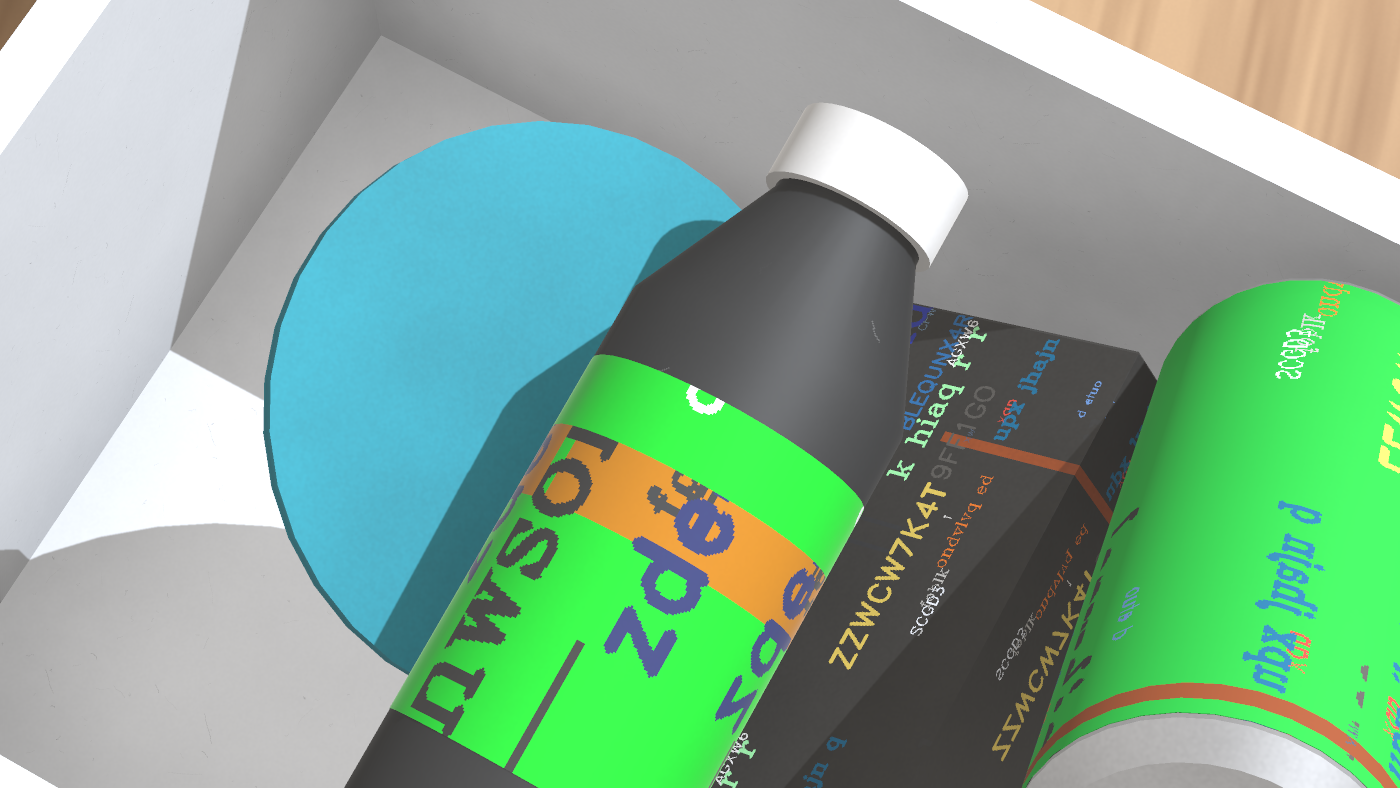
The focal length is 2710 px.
What distance is there between the spot at [42, 94] and the bottle at [688, 489] in cm?
=> 13.0 cm
The spot at [564, 112] and the spot at [710, 647]: which is further from the camera?
=> the spot at [564, 112]
What's the depth of the bottle at [688, 489] in this frame in cm?
=> 40.2 cm
What distance separates the spot at [42, 94] from the camera in cm?
=> 44.4 cm
Distance of the spot at [1064, 381] relative to the spot at [201, 276] in cm?
=> 18.7 cm
The spot at [1064, 381] is how far from the camera in cm?
=> 46.1 cm
Depth check: which is nearer the camera, the spot at [1033, 438] or the spot at [201, 276]?
=> the spot at [1033, 438]
Is it more than 20 cm from the camera to the spot at [1221, 380]?
=> yes
